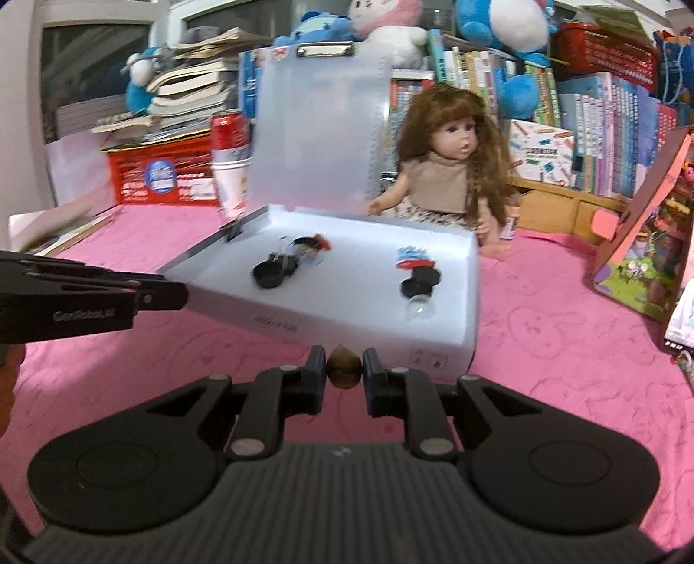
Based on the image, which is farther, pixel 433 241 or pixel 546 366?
pixel 433 241

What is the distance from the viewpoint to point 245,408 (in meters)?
0.070

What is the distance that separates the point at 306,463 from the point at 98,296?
0.115 metres

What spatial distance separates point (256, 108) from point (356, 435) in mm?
524

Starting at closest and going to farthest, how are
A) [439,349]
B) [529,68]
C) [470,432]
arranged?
[470,432] → [439,349] → [529,68]

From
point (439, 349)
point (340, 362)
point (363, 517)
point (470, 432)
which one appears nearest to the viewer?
point (363, 517)

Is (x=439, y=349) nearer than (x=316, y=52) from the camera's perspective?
Yes

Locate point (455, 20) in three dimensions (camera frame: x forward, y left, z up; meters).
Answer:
(0.422, -0.203, 0.465)

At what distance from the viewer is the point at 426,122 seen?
376 mm

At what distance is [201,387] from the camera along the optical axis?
0.080 m

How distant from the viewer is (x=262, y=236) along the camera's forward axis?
43.7cm

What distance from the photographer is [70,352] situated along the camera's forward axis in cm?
22.3

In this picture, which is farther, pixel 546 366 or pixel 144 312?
pixel 144 312

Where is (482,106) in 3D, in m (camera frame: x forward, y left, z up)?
(0.361, -0.186, 0.227)

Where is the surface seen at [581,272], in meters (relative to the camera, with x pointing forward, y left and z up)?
(0.370, -0.339, 0.007)

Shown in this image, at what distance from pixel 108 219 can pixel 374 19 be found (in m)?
0.660

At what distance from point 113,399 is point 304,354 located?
16.1cm

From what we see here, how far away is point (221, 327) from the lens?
0.888 ft

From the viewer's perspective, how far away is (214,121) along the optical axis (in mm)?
448

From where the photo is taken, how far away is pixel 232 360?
238 mm

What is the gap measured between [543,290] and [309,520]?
0.380 metres

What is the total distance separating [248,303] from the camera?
254 millimetres

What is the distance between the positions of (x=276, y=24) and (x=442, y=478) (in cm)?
91.6
